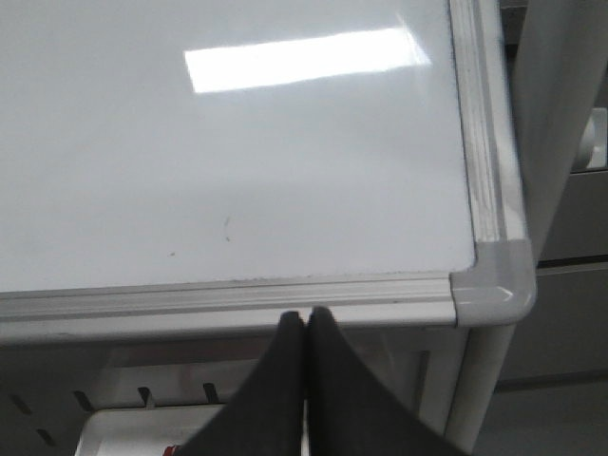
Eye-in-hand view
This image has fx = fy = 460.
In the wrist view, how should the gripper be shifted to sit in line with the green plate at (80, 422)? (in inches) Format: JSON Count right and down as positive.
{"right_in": null, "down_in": null}

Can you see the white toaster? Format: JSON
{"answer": false}

